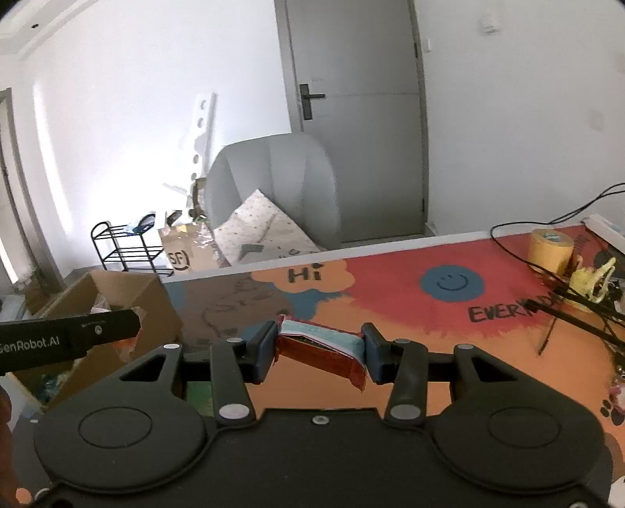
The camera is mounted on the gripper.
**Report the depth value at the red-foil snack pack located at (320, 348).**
12 centimeters

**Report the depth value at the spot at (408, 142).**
174 centimeters

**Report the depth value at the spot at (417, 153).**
178 centimeters

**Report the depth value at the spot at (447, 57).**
116 centimeters

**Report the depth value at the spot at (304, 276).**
45 centimeters

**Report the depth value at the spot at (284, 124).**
167 centimeters

